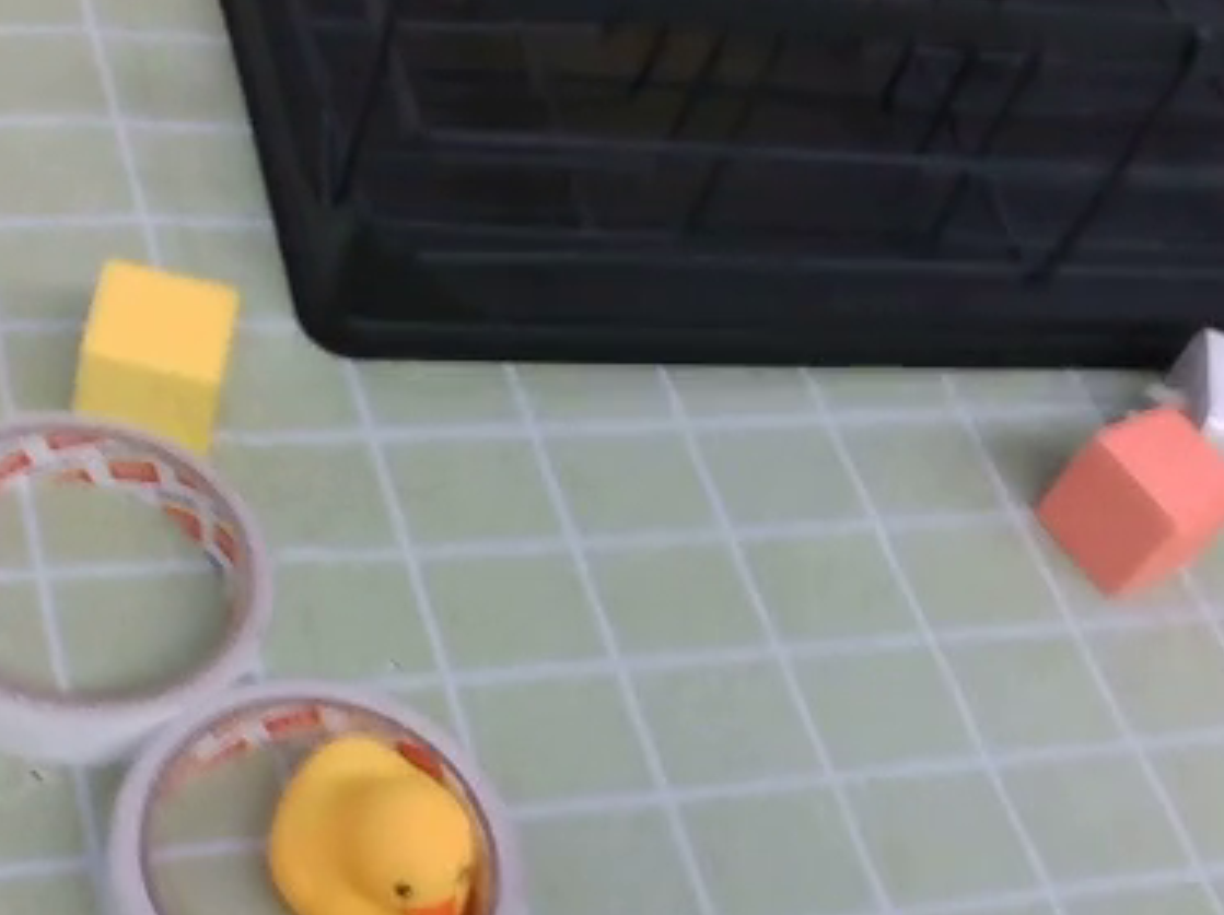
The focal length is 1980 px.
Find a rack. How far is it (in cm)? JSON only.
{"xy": [917, 126], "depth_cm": 67.7}
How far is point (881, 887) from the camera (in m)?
0.50
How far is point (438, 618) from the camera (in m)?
0.51
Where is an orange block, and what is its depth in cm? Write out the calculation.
Location: (1150, 490)
Edges: (1077, 559), (1204, 441)
Apparent size = sqrt((1204 - 1077)^2 + (559 - 441)^2) = 173 px
Physical size: about 4.8 cm
Depth = focal length * physical size / apparent size = 1980 * 4.8 / 173 = 54.9 cm
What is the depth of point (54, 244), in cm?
55.4
